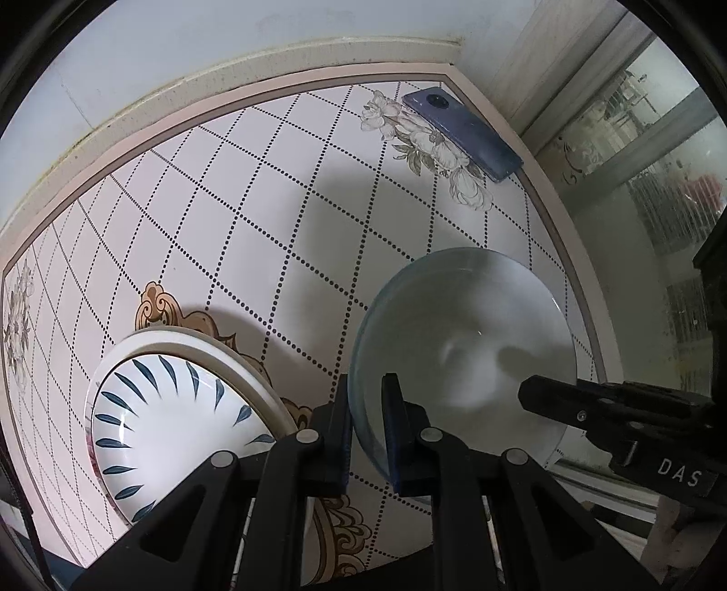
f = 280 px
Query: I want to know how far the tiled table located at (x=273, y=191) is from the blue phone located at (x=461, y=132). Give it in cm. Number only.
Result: 21.4
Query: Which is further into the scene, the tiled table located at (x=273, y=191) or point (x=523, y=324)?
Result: tiled table located at (x=273, y=191)
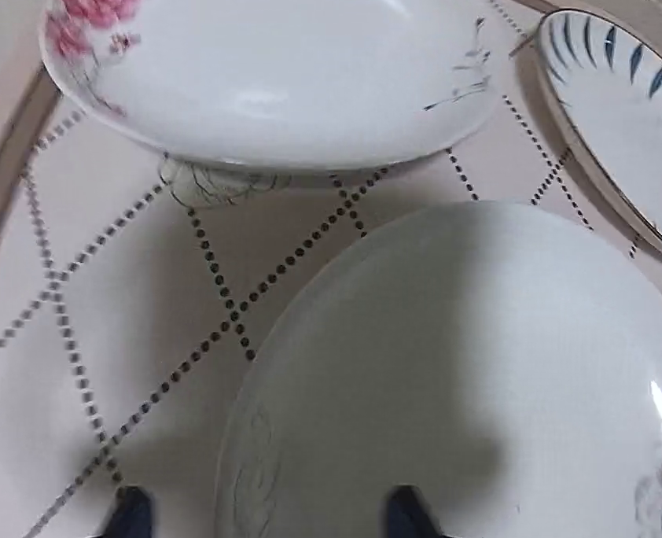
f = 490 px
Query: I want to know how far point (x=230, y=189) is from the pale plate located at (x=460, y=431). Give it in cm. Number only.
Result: 11.9
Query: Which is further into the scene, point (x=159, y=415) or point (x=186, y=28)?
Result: point (x=186, y=28)
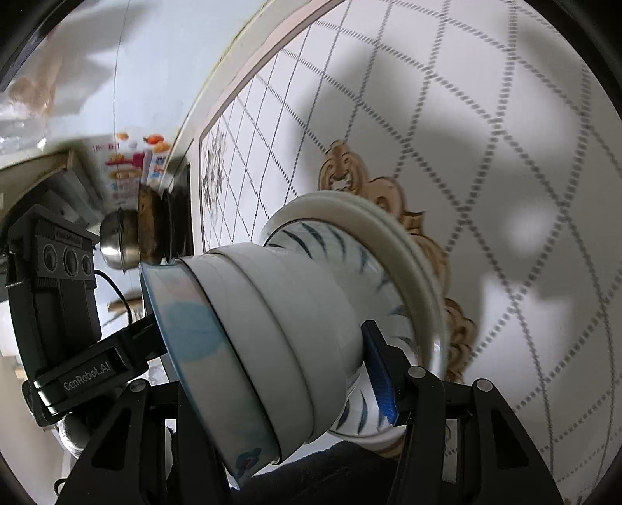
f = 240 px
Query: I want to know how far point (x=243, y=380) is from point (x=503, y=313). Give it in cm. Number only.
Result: 13.8
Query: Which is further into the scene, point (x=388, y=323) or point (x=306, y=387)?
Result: point (x=388, y=323)
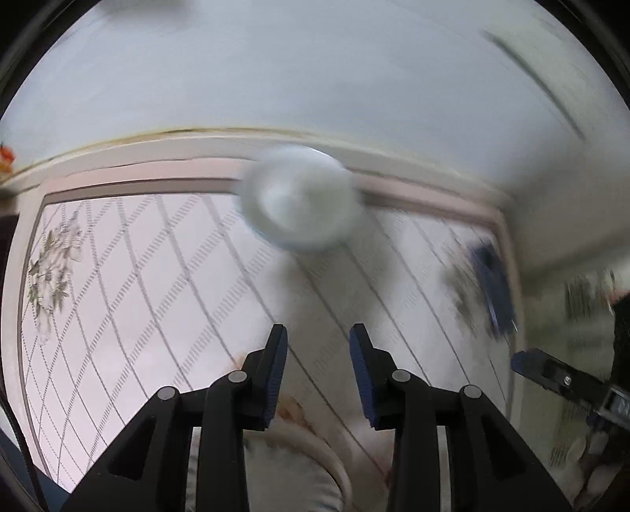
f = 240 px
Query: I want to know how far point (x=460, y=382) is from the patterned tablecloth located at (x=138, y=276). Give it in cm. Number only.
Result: 41.9
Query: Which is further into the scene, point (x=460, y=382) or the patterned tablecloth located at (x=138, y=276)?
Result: point (x=460, y=382)
